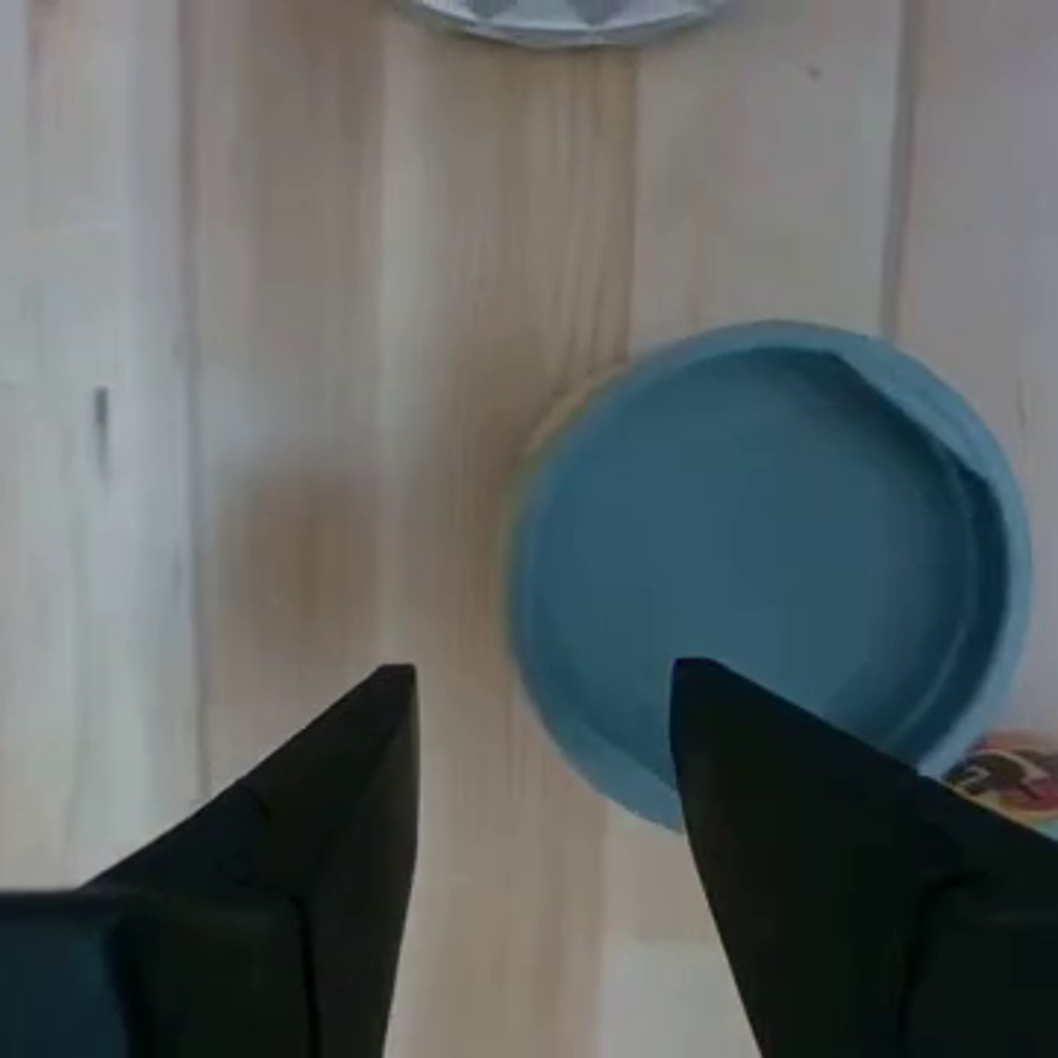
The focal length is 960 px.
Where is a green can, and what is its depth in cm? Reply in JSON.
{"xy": [771, 559], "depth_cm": 12.2}
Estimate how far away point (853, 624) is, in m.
0.123
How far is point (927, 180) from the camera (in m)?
0.162
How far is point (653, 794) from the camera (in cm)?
12.1
